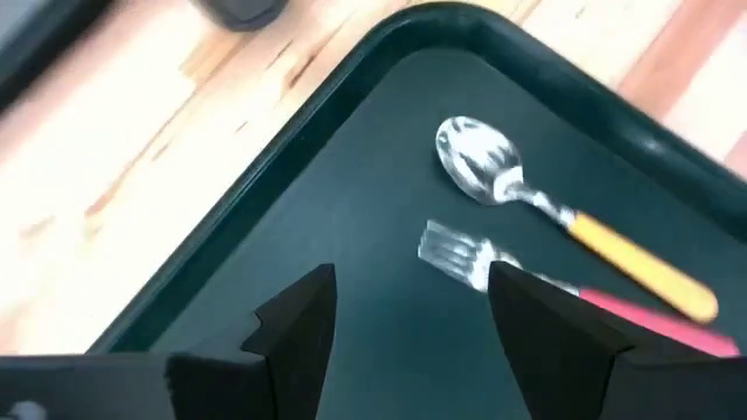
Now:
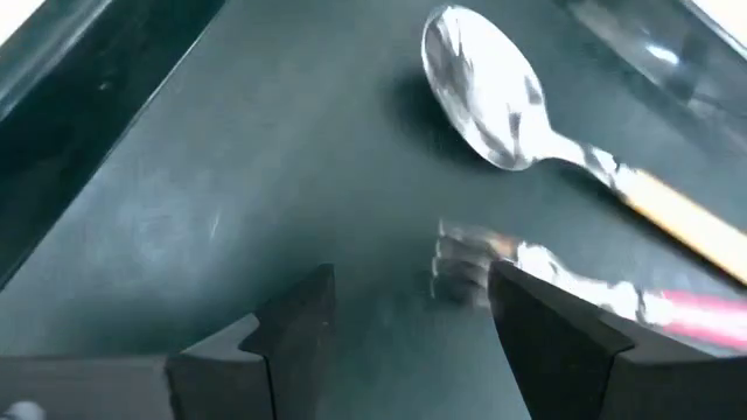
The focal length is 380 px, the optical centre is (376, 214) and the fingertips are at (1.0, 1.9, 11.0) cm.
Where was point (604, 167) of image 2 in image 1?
[549, 206]
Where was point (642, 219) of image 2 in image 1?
[578, 242]
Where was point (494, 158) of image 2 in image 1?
[476, 197]
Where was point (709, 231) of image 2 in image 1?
[626, 253]
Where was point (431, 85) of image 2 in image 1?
[438, 154]
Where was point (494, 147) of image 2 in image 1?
[476, 191]
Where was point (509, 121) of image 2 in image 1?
[486, 177]
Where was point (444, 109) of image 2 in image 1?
[444, 166]
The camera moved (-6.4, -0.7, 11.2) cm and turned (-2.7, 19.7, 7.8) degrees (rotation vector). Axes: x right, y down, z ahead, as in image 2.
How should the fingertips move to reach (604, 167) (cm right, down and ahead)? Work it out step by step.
In image 1: (549, 206)
Lens distortion: small
Corrected for the turn = (549, 206) rotated by (2.7, -19.7, -7.8) degrees = (405, 176)
Shift in x = 405 - 604 = -199 px
Pixels from centre = 405 - 376 = 29 px
Depth = (focal length * move right - pixels from centre * move ahead) / shift = (380 * (-6.4) - 29 * 11.2) / (-199) = (-2432 - 324.8) / (-199) = -2756.8 / (-199) = 13.9 cm
Right of the camera = (x - centre x) * depth / focal length = (604 - 376) * 13.9 / 380 = 8.3 cm
Down from the camera = (y - centre y) * depth / focal length = (167 - 214) * 13.9 / 380 = -1.7 cm
Offset = (right, down, depth) - fingertips = (8.3, -1.7, 13.9) - (1.0, 1.9, 11.0) = (7.3, -3.6, 2.9) cm
Between the fingers? no
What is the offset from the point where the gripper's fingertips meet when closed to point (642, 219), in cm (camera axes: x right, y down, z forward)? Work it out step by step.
In image 1: (578, 242)
Lens distortion: small
Corrected for the turn = (578, 242) rotated by (2.7, -19.7, -7.8) degrees = (432, 206)
Shift in x = 432 - 642 = -210 px
Pixels from centre = 432 - 376 = 56 px
Depth = (focal length * move right - pixels from centre * move ahead) / shift = (380 * (-6.4) - 56 * 11.2) / (-210) = (-2432 - 627.2) / (-210) = -3059.2 / (-210) = 14.6 cm
Right of the camera = (x - centre x) * depth / focal length = (642 - 376) * 14.6 / 380 = 10.2 cm
Down from the camera = (y - centre y) * depth / focal length = (219 - 214) * 14.6 / 380 = 0.2 cm
Offset = (right, down, depth) - fingertips = (10.2, 0.2, 14.6) - (1.0, 1.9, 11.0) = (9.2, -1.7, 3.6) cm
Between the fingers? no
